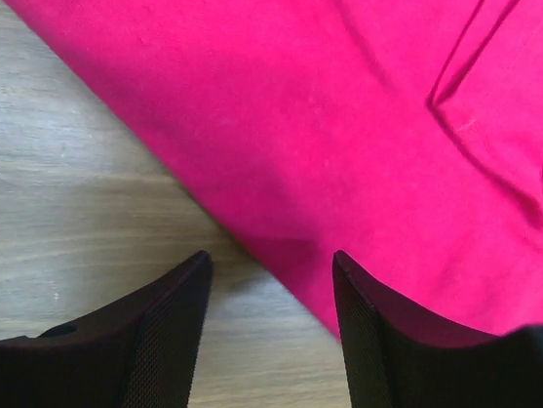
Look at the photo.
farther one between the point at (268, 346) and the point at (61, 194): The point at (268, 346)
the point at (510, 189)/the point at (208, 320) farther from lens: The point at (510, 189)
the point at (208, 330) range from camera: 16.1 centimetres
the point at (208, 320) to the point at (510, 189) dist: 15.8 centimetres
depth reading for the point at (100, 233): 14.2 centimetres
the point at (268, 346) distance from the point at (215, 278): 4.2 centimetres
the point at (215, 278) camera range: 15.8 centimetres
